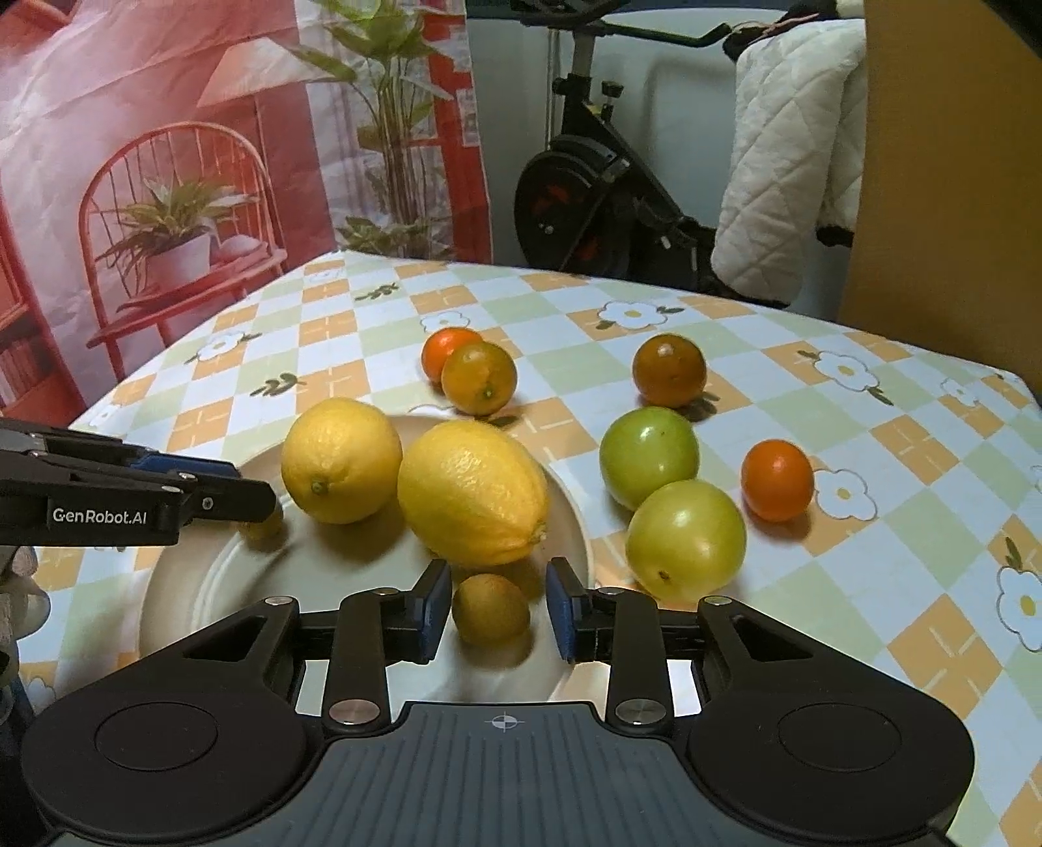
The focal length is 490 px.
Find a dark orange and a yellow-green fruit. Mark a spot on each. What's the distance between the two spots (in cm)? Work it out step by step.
Dark orange: at (775, 468), depth ~ 19.2 cm
Yellow-green fruit: at (342, 451), depth ~ 19.3 cm
Offset in the image plane ~ 18.7 cm
Depth offset = 19.3 - 19.2 = 0.1 cm
Distance = sqrt(offset in the image plane**2 + depth offset**2) = sqrt(18.7**2 + 0.1**2) = 18.7 cm
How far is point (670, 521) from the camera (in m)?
0.165
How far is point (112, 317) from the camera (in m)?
0.707
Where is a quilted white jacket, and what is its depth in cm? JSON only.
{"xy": [798, 160], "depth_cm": 50.1}
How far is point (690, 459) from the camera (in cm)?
19.7
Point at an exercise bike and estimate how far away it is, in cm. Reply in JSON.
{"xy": [591, 210], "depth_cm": 109.6}
